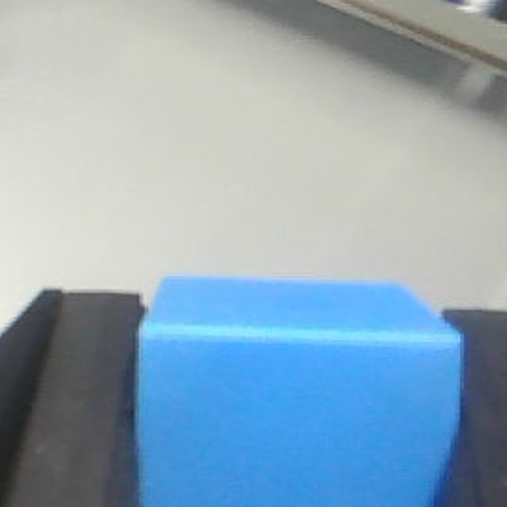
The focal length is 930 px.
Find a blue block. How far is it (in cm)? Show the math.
Position in the image: (297, 402)
Opposite edges: (140, 462), (446, 467)
Size in pixels = √((446 - 140)² + (467 - 462)²) = 306 px
True size ≈ 3.1 cm
Distance = focal length · true size / size in pixels = 930 · 3.1 / 306 = 9.4 cm
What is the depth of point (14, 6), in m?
1.673
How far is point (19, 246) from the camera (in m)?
1.282
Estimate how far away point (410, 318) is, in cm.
10.0
